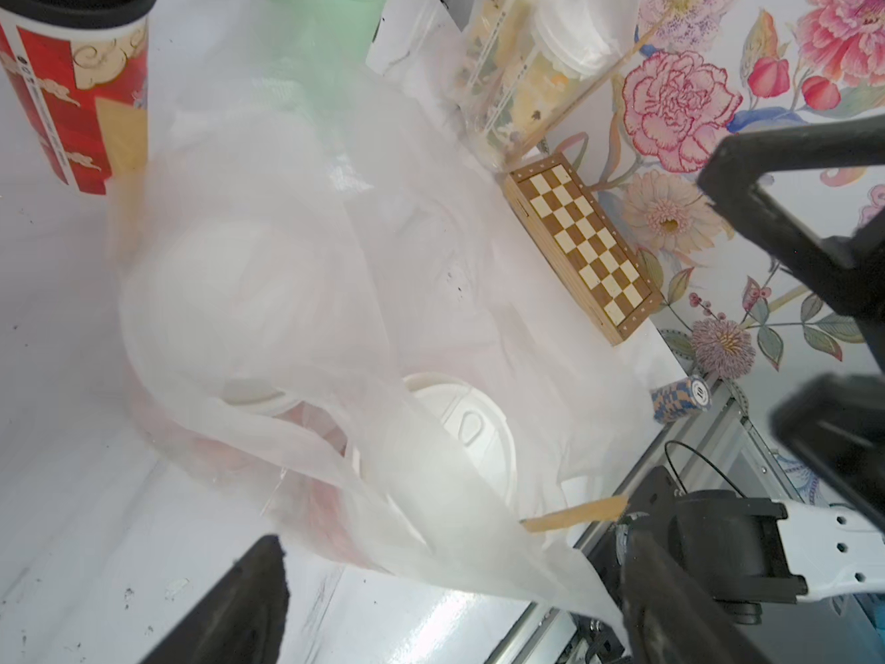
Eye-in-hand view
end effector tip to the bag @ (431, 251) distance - 41.0 centimetres
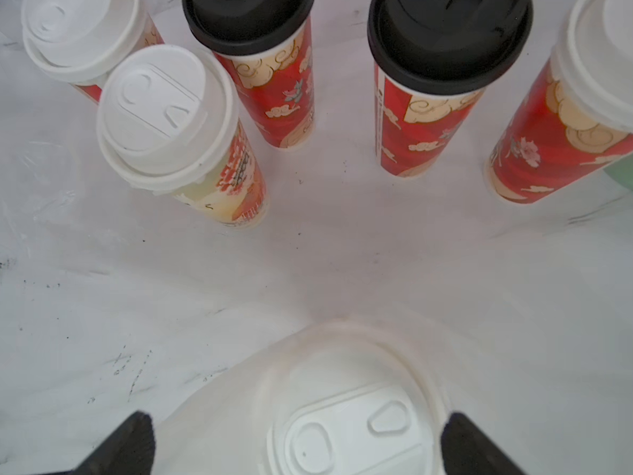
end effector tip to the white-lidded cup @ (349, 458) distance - 6.8 centimetres
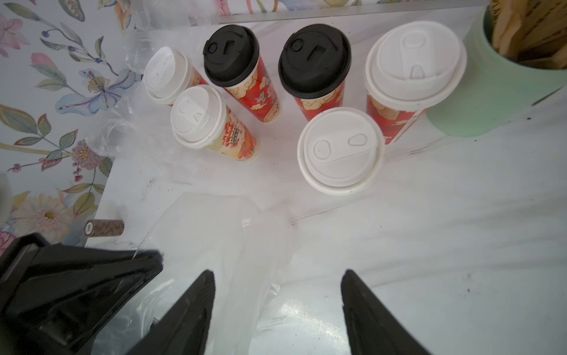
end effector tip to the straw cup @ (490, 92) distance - 30.6 centimetres
